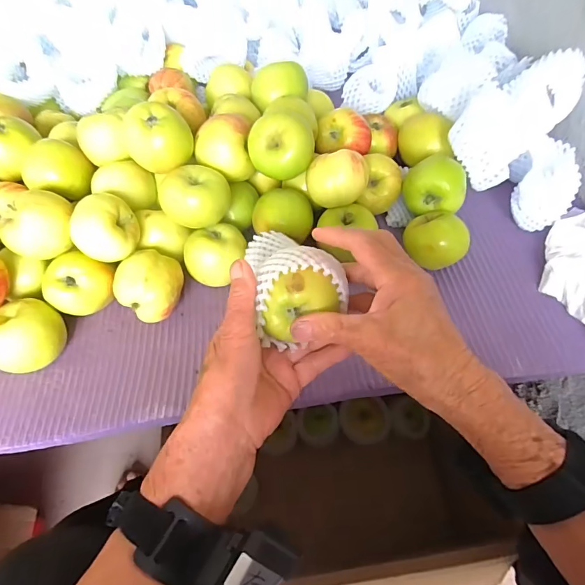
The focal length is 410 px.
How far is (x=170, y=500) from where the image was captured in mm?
230

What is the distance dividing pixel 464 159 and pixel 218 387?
1.142 feet

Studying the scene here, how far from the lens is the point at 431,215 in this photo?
41.2 centimetres

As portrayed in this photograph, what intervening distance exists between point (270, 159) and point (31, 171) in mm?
238

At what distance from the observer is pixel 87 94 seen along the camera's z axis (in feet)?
1.752

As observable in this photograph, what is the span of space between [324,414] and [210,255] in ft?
1.427

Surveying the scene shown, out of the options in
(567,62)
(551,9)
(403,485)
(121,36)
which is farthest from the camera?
(403,485)

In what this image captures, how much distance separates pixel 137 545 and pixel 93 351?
223 millimetres

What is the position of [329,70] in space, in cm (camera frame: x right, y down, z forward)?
(5.3, -32.2, 59.0)

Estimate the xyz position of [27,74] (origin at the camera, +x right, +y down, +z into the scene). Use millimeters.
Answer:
(-358, -295, 550)

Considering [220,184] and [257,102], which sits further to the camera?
[257,102]

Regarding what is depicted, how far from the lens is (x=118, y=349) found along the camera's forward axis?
39.7 centimetres

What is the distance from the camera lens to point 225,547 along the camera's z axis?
0.239 m

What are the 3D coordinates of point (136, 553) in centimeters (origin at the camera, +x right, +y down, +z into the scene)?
(-8.3, 13.9, 21.7)

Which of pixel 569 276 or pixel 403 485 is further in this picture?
pixel 403 485

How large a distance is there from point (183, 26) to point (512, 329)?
22.62 inches

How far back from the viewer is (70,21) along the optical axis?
0.546 m

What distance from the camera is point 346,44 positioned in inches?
24.00

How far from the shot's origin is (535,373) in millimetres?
363

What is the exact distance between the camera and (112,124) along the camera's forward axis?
1.276ft

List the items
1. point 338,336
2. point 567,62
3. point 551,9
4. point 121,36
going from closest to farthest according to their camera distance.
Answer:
point 338,336, point 567,62, point 551,9, point 121,36

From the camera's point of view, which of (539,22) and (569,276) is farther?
(539,22)

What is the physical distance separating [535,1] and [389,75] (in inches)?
7.84
